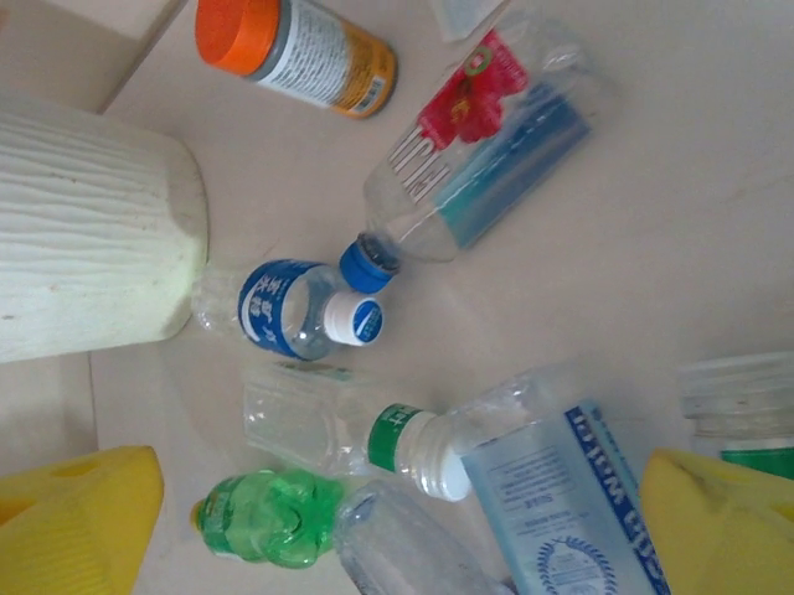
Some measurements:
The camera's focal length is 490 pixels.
Input: Suppose the picture is spun 180°: on which side of the green bottle @ x=267, y=515 does the green label @ x=390, y=436 land, right or left?
Output: Left
Input: Using clock directions with 12 straight ahead, is the green bottle @ x=267, y=515 nearer 9 o'clock or 3 o'clock for someone behind the camera facing the same way?
Output: 9 o'clock
